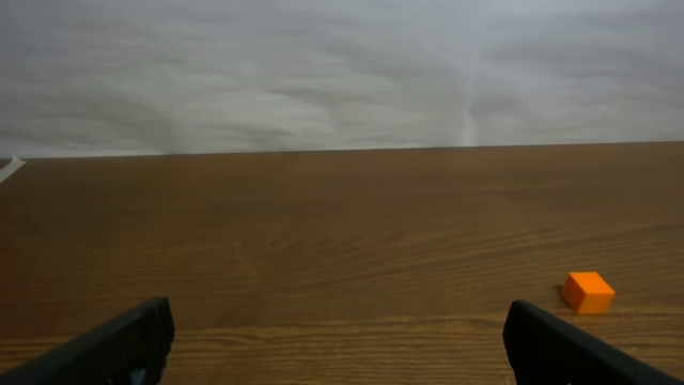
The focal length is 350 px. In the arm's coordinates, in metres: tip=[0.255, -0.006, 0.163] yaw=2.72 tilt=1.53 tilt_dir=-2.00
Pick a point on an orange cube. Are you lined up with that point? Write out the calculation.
Orange cube: pixel (588, 291)
Going straight down, the gripper lands: below the picture
Offset right in the picture ~ 0.212 m
Offset up in the picture ~ 0.166 m
Picture right, in the arm's axes = (cos(yaw), sin(yaw)) = (cos(2.72), sin(2.72)) = (-0.912, 0.409)
Picture up, in the arm's axes = (-sin(yaw), cos(yaw)) = (-0.409, -0.912)
Move = offset right * picture right + offset up * picture up = 0.212 * (-0.912, 0.409) + 0.166 * (-0.409, -0.912) = (-0.261, -0.065) m
Target = tip + move = (0.255, -0.006) + (-0.261, -0.065) = (-0.006, -0.071) m
Distance to move = sqrt((-0.261)**2 + (-0.065)**2) = 0.269 m
Lined up (within 0.02 m)? 0.269 >= 0.02, so no
